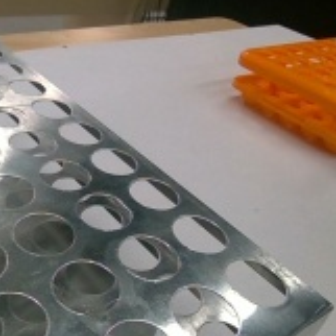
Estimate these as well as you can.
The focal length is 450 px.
the spot at (209, 88) camera range: 18.4in
sensor-to-metal rack at pixel (44, 228) distance: 5.5in
the spot at (330, 166) z distance from camera: 15.1in
range to the spot at (330, 27): 52.8in
the spot at (103, 335)/the spot at (216, 274) farther from lens: the spot at (216, 274)
the spot at (105, 11) z-depth: 75.1in
the spot at (259, 146) depth from viewpoint: 15.1in
